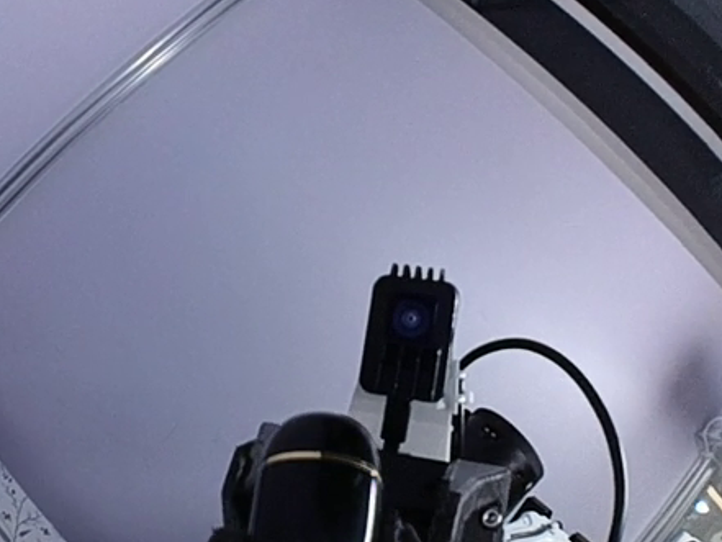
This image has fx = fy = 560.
- the glossy black charging case at (311, 536) distance from lens (m): 0.076
- camera-to-surface at (298, 264) distance (m): 0.735
- the surface at (36, 488) vs the surface at (541, 514) farther: surface at (36, 488)
- distance camera to the surface at (179, 431) (m): 0.674
- camera depth of the surface at (529, 315) (m): 0.747
- the surface at (573, 392) distance from lens (m): 0.726
